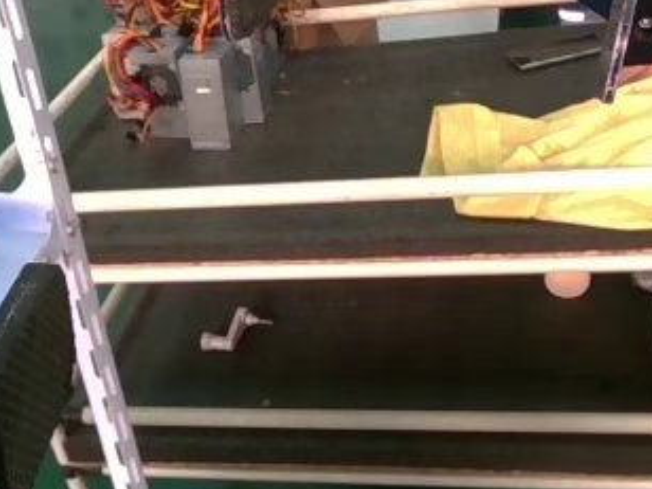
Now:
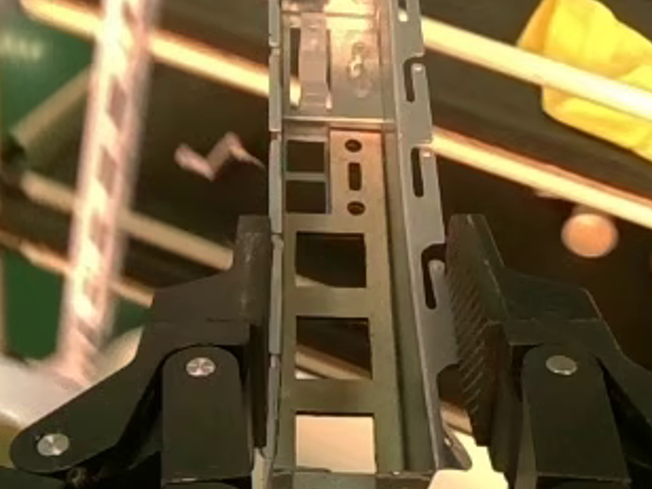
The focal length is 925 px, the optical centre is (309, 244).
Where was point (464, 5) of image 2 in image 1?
[374, 142]
